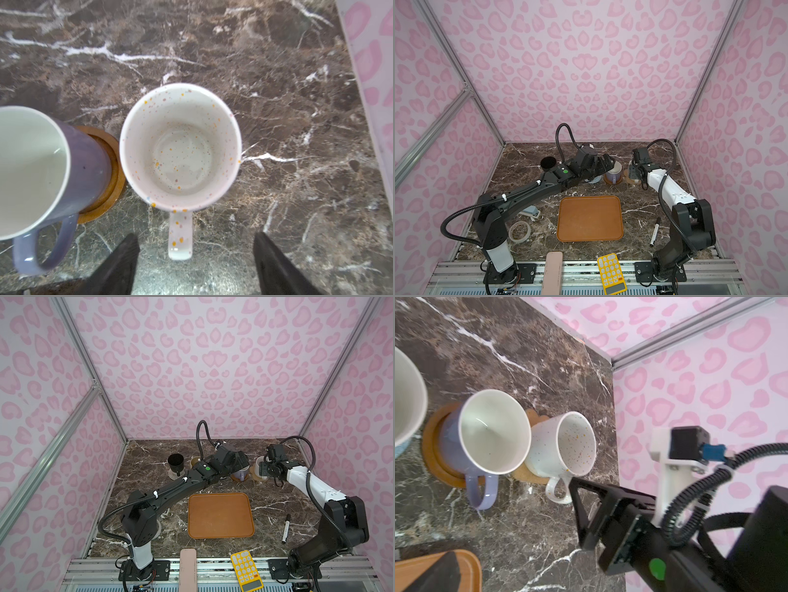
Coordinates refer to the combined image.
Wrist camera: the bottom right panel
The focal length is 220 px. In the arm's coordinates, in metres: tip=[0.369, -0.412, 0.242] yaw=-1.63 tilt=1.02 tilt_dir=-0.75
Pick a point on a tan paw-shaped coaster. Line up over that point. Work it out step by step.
Tan paw-shaped coaster: at (523, 472)
Where the gripper would land: (411, 526)
Error right in the image ≈ 0.145 m
Error up in the image ≈ 0.066 m
Image right, in the arm's axes = (cos(yaw), sin(yaw)) = (cos(-1.63), sin(-1.63)) = (-0.059, -0.998)
Image up, in the arm's axes = (-sin(yaw), cos(yaw)) = (0.998, -0.059)
Move = error right × image right + error up × image up = 0.145 × (-0.059, -0.998) + 0.066 × (0.998, -0.059) = (0.057, -0.149) m
New position = tip + move = (0.369, -0.412) + (0.057, -0.149) = (0.426, -0.561) m
Length of the move = √(0.057² + (-0.149)²) = 0.160 m
Lined up to begin with (within 0.02 m)? 0.160 ≥ 0.02, so no
